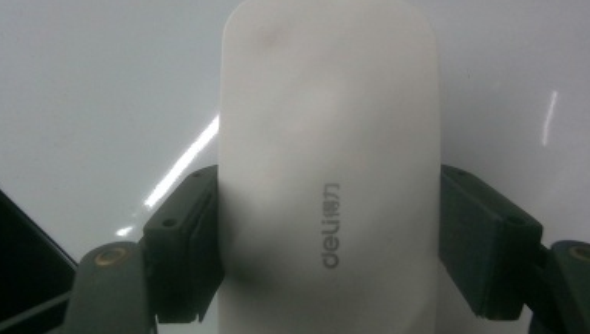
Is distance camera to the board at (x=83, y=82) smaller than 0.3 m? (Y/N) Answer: Y
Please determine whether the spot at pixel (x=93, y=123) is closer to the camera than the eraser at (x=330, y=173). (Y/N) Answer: N
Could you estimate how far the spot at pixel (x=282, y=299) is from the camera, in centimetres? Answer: about 9.0 cm
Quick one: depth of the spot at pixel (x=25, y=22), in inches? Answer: about 4.7 in
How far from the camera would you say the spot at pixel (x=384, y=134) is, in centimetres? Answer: about 9.1 cm
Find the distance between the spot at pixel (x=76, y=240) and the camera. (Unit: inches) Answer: about 4.7 in
